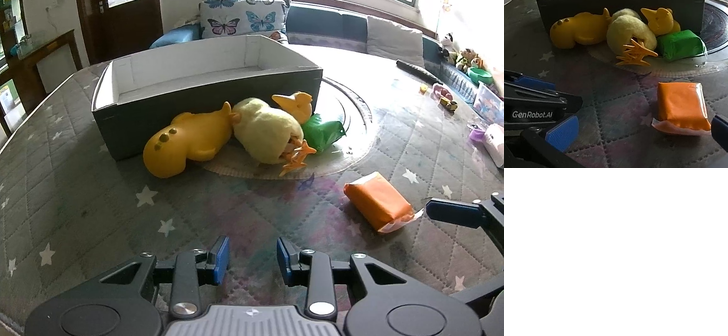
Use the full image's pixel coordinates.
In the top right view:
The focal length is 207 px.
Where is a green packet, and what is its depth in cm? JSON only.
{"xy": [679, 45], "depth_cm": 26.6}
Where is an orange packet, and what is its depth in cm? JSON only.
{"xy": [680, 106], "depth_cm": 18.1}
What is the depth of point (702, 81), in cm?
23.9
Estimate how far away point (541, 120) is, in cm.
11.5
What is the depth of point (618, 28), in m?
0.253
